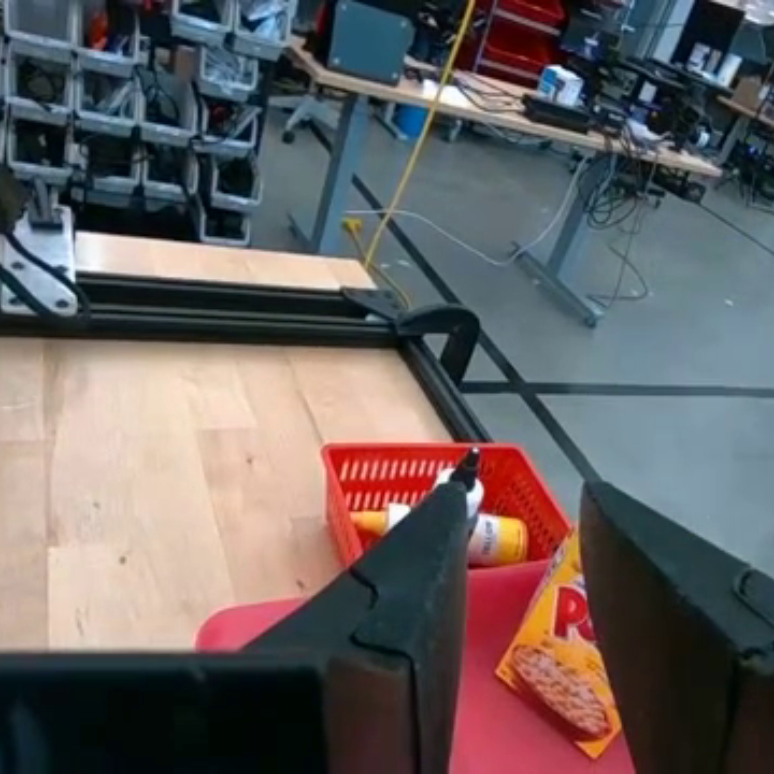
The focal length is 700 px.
To reach the red box at <379, 474>, the yellow box at <551, 674> would have to move horizontally in the image, toward the left.
Which way the small bottle at <499, 540> moves to reach the red box at <379, 474>, left or right in the image: left.
best vertical move in the frame to get closer to the small bottle at <499, 540>: down
The red box at <379, 474> is the target; the vertical direction the yellow box at <551, 674> needs to travel in the image is up.
